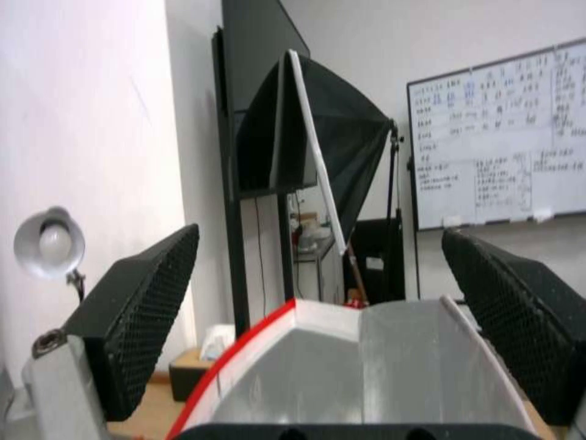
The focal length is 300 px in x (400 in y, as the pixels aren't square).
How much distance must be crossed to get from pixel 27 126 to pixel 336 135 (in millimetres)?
1135

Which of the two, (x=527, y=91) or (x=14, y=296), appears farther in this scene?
(x=527, y=91)

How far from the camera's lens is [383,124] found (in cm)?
134.2

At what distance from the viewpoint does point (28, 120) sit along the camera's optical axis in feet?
3.352

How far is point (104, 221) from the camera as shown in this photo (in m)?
0.957

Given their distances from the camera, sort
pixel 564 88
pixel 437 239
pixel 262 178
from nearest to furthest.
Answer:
pixel 262 178, pixel 564 88, pixel 437 239

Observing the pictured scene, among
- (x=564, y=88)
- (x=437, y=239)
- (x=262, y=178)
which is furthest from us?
(x=437, y=239)

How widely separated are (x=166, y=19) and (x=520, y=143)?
2.377 meters

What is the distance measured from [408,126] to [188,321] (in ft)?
7.198

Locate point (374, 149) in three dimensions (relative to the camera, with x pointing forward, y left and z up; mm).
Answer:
(1311, -360, 241)

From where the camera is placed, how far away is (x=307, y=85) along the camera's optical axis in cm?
122.7

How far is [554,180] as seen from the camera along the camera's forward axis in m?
2.092

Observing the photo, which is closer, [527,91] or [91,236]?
[91,236]

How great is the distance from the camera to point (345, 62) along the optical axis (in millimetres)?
2572

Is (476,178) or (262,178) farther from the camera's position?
(476,178)

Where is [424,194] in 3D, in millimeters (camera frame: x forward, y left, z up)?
(2310, -1028, 163)

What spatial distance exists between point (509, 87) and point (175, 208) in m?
2.373

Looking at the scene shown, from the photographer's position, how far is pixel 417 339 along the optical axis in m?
0.334

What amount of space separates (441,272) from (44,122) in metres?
2.765

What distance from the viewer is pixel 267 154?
100.9 centimetres

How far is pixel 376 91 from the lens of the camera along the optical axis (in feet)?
8.257

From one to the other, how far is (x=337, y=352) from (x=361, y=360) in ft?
0.095

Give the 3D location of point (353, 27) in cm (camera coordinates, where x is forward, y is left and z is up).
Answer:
(252.5, -51.3, 125.1)
